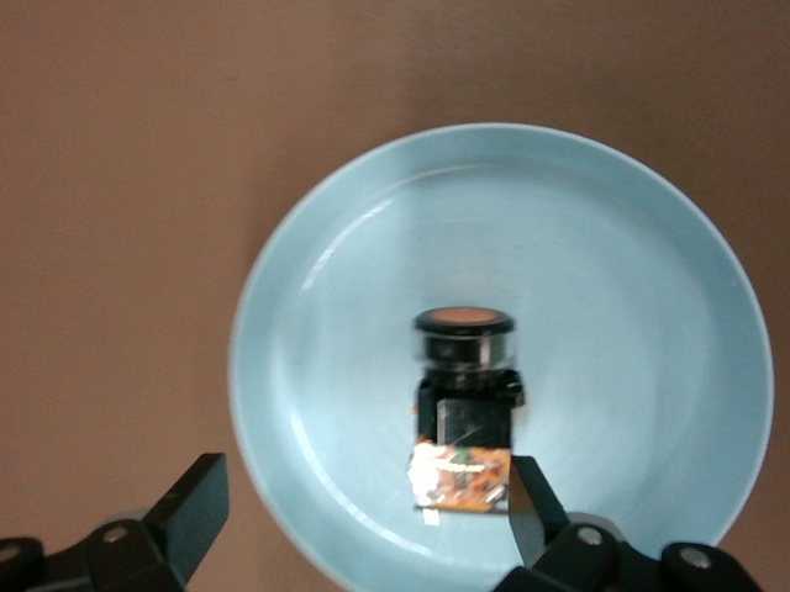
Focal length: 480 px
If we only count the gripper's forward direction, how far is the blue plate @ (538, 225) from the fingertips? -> Around 0.012 metres.
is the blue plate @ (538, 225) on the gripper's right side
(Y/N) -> Y.
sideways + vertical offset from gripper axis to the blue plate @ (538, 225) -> Right 0.060 metres, up 0.088 metres.
